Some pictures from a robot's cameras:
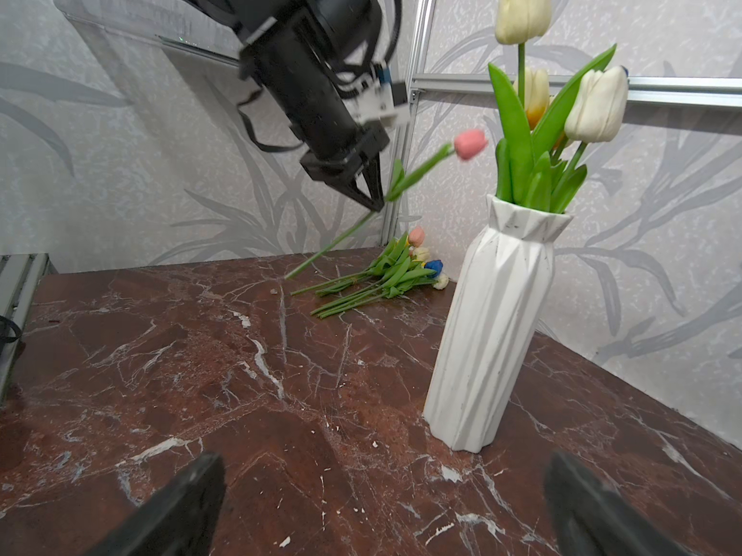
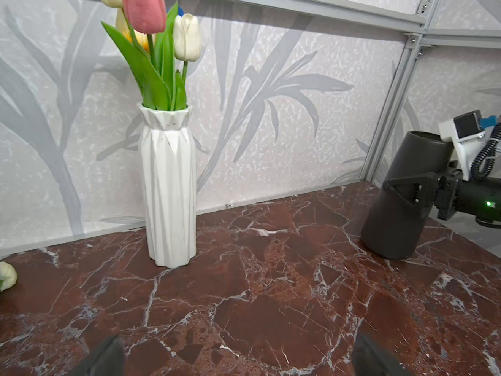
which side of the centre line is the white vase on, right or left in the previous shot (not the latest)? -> right
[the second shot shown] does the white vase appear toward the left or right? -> left
